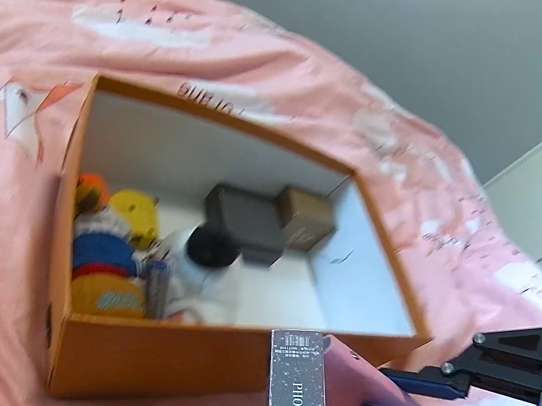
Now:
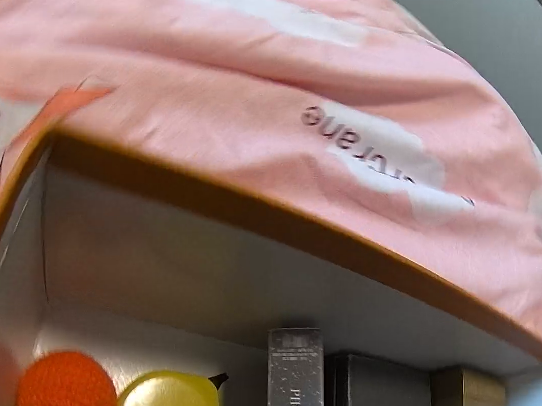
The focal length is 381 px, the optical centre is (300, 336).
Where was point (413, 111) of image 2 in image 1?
[248, 76]
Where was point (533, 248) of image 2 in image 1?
[352, 143]
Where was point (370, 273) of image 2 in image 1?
[209, 118]
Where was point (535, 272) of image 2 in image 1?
[358, 156]
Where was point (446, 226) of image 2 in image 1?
hidden
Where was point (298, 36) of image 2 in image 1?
[170, 47]
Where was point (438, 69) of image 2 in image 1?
[263, 47]
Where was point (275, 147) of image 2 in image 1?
hidden
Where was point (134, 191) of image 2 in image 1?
[124, 95]
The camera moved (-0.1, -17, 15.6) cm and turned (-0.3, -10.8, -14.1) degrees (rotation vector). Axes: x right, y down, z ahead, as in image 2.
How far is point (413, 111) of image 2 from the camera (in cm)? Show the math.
In image 1: (248, 76)
Lens distortion: too large to triangulate
Estimated depth ≈ 29.8 cm
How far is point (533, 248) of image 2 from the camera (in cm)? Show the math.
In image 1: (352, 143)
Lens distortion: too large to triangulate
Estimated depth ≈ 35.7 cm
